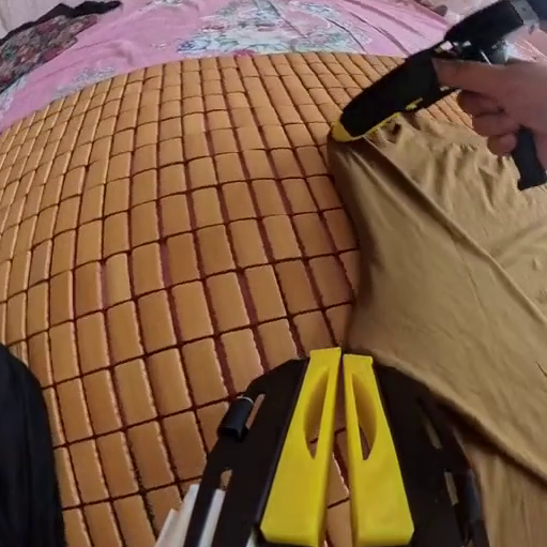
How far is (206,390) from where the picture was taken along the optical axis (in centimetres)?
17.6

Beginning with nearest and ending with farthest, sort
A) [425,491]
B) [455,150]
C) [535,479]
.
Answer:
[425,491] → [535,479] → [455,150]

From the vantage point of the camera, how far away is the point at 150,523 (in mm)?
136

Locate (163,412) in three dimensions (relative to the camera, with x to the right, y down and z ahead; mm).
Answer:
(-72, 80, 170)

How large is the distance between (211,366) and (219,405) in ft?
0.081

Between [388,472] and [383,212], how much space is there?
0.222m

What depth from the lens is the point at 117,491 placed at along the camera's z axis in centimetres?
14.5

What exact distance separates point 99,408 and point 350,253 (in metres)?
0.208

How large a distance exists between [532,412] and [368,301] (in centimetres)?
17.0

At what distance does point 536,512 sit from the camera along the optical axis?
12.0cm

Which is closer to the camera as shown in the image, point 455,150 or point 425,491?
point 425,491

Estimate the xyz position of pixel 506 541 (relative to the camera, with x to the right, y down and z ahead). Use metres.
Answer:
(0.165, 0.192, 0.112)

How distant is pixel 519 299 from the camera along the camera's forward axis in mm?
214

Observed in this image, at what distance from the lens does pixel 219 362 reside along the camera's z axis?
0.607ft

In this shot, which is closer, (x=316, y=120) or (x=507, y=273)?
(x=507, y=273)

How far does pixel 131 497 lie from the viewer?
14.4 centimetres

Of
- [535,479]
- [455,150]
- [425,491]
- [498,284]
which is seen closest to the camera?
[425,491]

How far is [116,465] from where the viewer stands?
0.154 metres

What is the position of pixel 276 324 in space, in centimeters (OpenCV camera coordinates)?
(0.2, 3.3, 19.8)

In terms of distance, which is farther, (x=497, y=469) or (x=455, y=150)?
(x=455, y=150)

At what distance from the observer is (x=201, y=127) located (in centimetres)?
29.7

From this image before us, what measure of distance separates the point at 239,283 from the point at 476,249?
20.9cm

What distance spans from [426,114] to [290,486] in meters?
0.435
